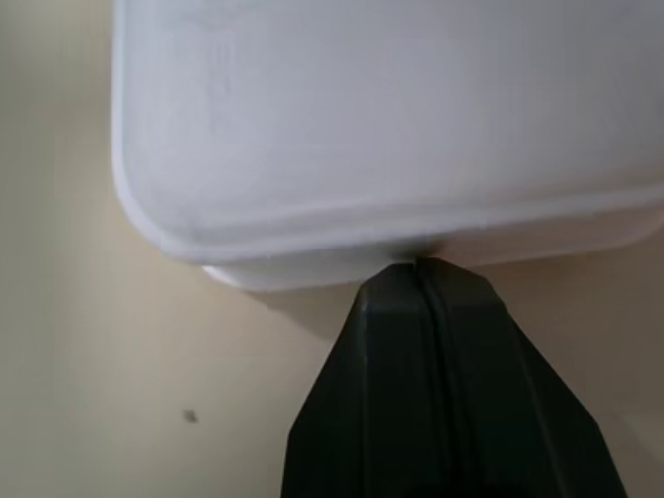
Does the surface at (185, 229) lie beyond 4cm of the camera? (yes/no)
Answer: yes
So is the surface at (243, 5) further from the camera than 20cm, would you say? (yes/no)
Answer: no
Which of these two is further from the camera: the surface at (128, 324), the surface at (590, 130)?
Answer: surface at (128, 324)
